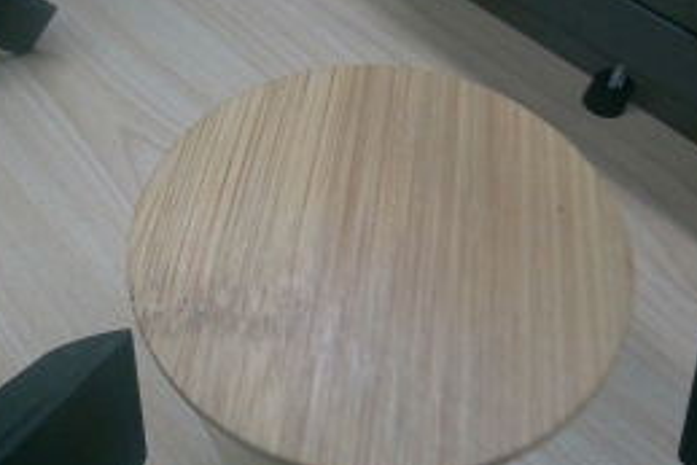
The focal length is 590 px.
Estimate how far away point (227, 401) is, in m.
0.07
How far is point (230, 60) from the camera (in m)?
0.21
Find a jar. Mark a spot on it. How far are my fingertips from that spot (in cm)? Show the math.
Where the fingertips would meet: pixel (406, 345), depth ≈ 11.2 cm
Jar: pixel (378, 305), depth ≈ 7.3 cm
Ahead = object depth - fingertip depth = 7.3 - 11.2 = -3.9 cm
Right of the fingertips ≈ -0.7 cm
Down from the fingertips ≈ -0.7 cm
Distance = √(ahead² + right² + down²) = √((-3.9)² + (-0.7)² + (-0.7)²) = 4.0 cm
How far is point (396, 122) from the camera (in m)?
0.09
